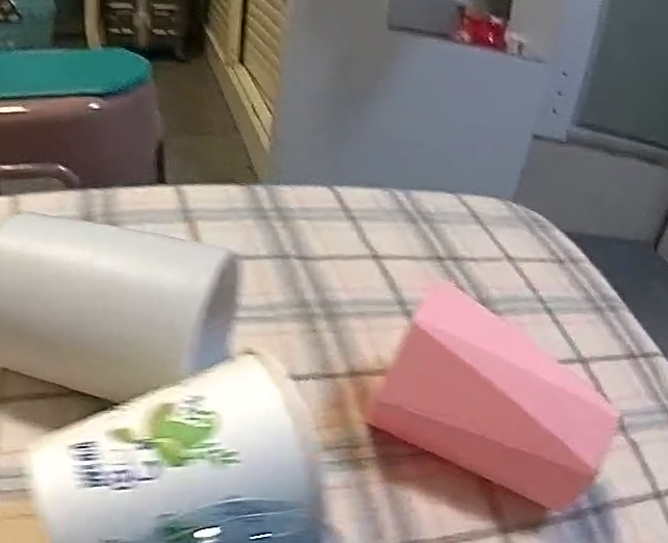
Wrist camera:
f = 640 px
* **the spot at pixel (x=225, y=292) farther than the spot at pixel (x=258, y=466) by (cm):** 7.4
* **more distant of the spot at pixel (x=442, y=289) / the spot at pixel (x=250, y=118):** spot at pixel (x=250, y=118)
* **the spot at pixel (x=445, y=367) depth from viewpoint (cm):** 23.8
